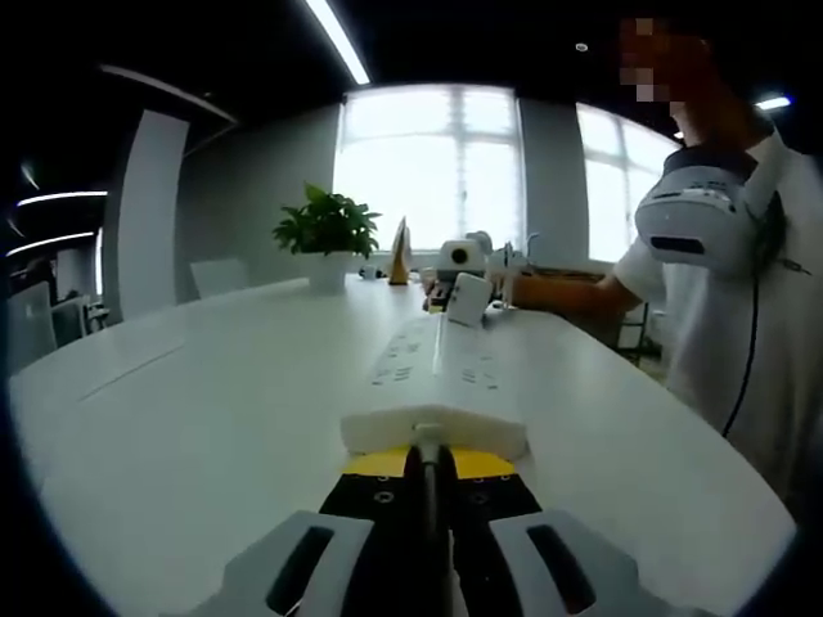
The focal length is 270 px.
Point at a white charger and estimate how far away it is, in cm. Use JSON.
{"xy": [468, 298], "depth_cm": 32.7}
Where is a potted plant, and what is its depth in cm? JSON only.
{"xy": [327, 232], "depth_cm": 80.6}
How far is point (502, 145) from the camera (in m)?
2.09
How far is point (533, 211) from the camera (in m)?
2.13
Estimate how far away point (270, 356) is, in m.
0.27
